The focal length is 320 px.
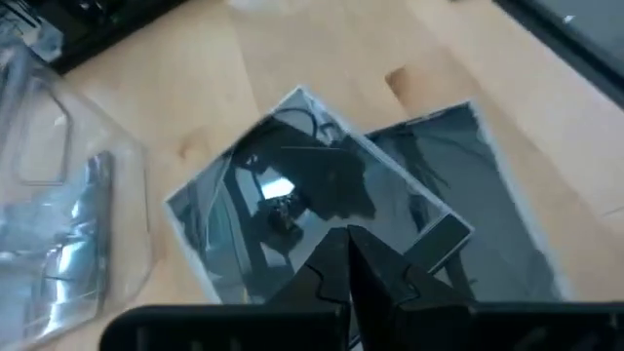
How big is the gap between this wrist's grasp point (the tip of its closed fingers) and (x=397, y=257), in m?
0.033

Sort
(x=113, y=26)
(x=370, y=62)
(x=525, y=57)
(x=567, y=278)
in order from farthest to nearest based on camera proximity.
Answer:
(x=113, y=26) > (x=370, y=62) > (x=525, y=57) > (x=567, y=278)

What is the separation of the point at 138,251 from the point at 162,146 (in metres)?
0.090

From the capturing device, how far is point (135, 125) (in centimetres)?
29.5

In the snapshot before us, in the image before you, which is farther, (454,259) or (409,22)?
(409,22)

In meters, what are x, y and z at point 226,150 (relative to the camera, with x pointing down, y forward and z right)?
(-0.020, 0.229, -0.064)

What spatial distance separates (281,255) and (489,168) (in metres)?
0.122

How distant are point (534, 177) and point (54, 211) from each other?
14.33 inches

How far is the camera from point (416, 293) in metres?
0.061

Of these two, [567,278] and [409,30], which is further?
[409,30]

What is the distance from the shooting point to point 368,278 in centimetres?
7.7

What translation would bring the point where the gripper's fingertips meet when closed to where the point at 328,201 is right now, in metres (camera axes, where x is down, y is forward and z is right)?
(-0.006, 0.071, -0.002)

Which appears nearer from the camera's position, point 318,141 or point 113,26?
point 318,141

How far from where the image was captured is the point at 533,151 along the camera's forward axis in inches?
6.43

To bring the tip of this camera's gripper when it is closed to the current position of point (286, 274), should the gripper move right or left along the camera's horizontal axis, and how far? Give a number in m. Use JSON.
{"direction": "left", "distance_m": 0.026}

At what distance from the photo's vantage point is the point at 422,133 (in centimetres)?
18.9

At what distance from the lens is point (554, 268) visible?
0.450 feet

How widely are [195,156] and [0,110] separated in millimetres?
336

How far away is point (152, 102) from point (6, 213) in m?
0.178

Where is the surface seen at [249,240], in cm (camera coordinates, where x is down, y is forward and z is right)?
(3.7, 18.8, -3.9)

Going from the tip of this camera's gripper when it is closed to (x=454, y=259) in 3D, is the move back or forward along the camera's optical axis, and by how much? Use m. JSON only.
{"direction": "forward", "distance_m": 0.042}

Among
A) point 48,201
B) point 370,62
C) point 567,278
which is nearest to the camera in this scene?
point 567,278

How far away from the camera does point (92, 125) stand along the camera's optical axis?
0.320m

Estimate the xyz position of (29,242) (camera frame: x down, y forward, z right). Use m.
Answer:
(0.055, 0.269, -0.246)

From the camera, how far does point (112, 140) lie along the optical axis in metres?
0.295

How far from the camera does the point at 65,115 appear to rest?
13.67 inches

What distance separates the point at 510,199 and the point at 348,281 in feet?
0.413
